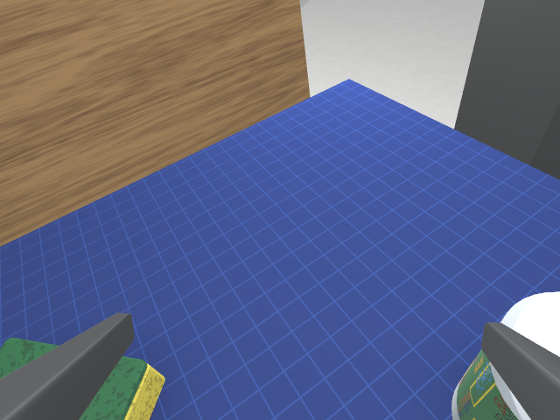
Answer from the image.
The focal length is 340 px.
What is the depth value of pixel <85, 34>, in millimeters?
407 millimeters
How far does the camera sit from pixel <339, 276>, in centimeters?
27.4 centimeters
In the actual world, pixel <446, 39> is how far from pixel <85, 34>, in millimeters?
2499 millimeters
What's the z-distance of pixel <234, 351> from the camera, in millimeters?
247 millimeters
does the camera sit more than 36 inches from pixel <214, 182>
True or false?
false
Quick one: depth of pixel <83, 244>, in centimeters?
34.8 centimeters
